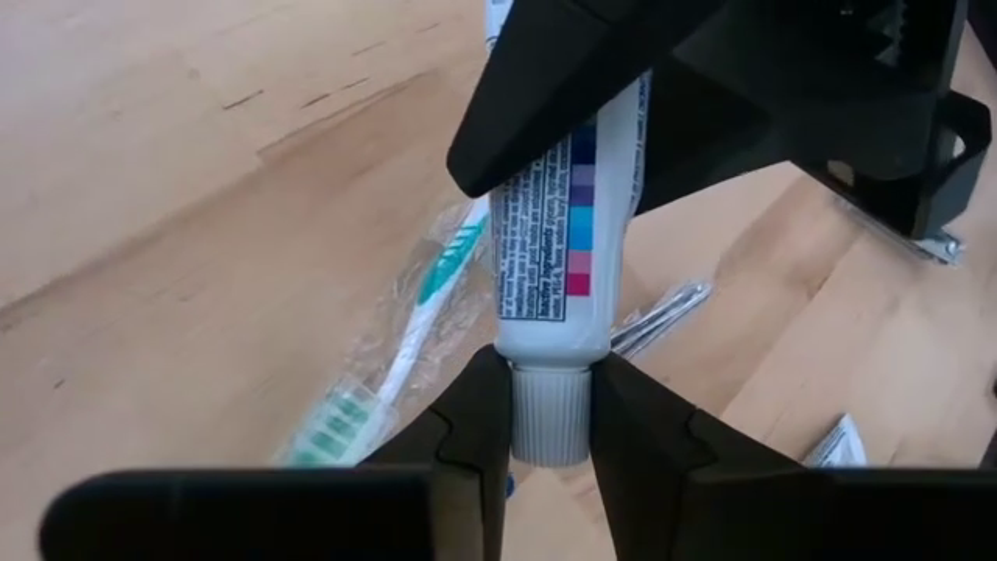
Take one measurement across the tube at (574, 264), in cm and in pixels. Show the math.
Real span ≈ 2.3 cm
Opposite edges: (494, 249), (618, 273)
Span in pixels = √((618 − 494)² + (273 − 249)²) = 126 px
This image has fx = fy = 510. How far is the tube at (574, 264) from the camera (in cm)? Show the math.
Depth = focal length × real span ÷ span in pixels = 510 × 2.3 ÷ 126 = 9.3 cm
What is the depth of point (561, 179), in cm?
9.0
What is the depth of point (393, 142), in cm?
17.8
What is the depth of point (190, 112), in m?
0.154
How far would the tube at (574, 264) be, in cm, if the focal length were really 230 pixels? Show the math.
Depth = focal length × real span ÷ span in pixels = 230 × 2.3 ÷ 126 = 4.2 cm
